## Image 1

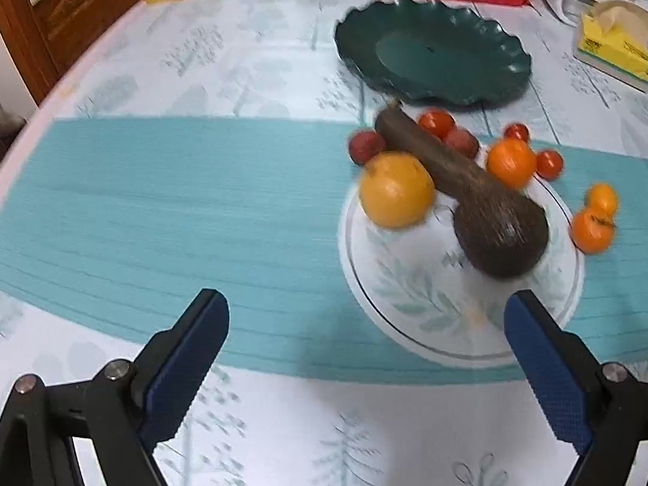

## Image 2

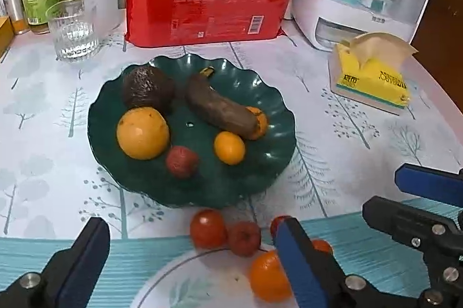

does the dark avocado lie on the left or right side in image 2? left
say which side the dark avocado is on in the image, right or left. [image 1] right
